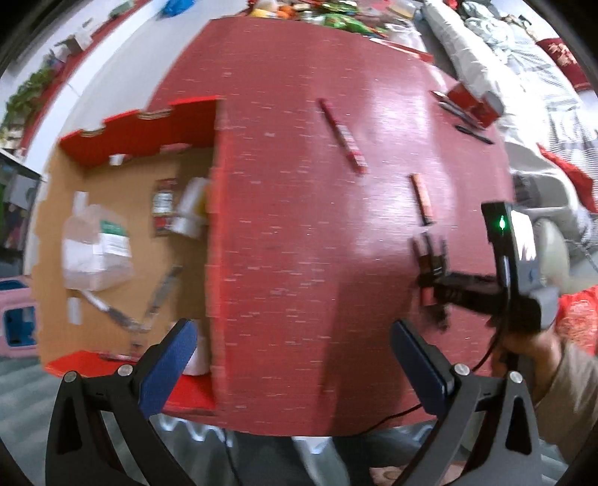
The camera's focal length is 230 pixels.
Work out whether the spot at 473,328 or the cardboard box near 123,142 is the more distant one. Answer: spot at 473,328
How far away from the viewer does the spot at 229,305 sit in inches? Number only. Answer: 11
Tell me: the spot at 249,233 or the spot at 472,247, which is nearer the camera? Answer: spot at 249,233
